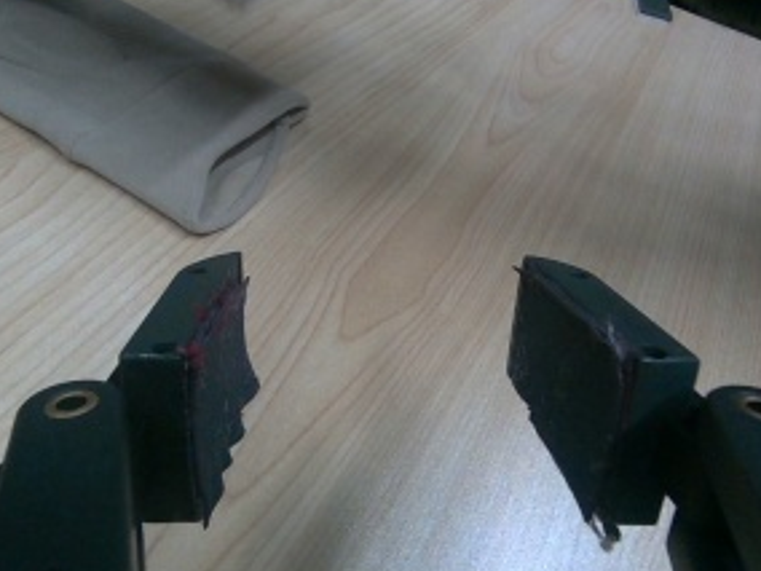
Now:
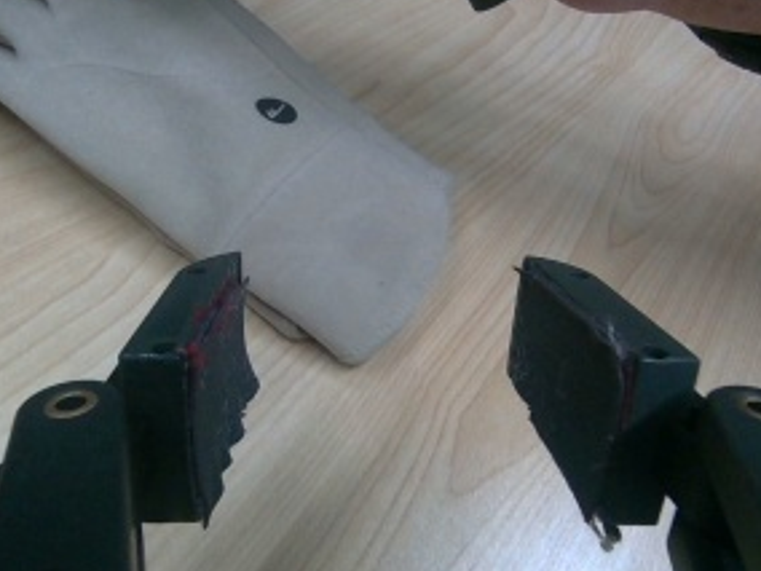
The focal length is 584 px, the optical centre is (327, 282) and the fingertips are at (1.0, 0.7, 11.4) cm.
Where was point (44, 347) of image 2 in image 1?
out of view
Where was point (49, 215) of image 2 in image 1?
out of view
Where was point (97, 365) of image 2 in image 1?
[5, 253]
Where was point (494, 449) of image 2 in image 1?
[381, 302]
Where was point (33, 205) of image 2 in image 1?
out of view
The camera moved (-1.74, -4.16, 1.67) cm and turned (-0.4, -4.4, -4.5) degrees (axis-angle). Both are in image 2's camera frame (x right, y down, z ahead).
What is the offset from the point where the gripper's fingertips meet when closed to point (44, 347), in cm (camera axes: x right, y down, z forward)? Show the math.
In image 1: out of view, so can't triangulate
Estimated depth ≈ 17.0 cm
Right of the camera = (x − centre x) × depth / focal length = (44 − 327) × 17.0 / 584 = -8.2 cm
Down from the camera = (y − centre y) × depth / focal length = (347 − 282) × 17.0 / 584 = 1.9 cm
From the fingertips = (right, down, depth) − fingertips = (-8.2, 1.9, 17.0) − (1.0, 0.7, 11.4) = (-9.2, 1.2, 5.6) cm
Would the fingertips close on that exact spot? no
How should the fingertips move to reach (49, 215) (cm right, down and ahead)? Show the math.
In image 1: out of view, so can't triangulate
Estimated depth ≈ 20.0 cm
Right of the camera = (x − centre x) × depth / focal length = (49 − 327) × 20.0 / 584 = -9.5 cm
Down from the camera = (y − centre y) × depth / focal length = (215 − 282) × 20.0 / 584 = -2.3 cm
From the fingertips = (right, down, depth) − fingertips = (-9.5, -2.3, 20.0) − (1.0, 0.7, 11.4) = (-10.5, -3.0, 8.6) cm
Would the fingertips close on that exact spot? no
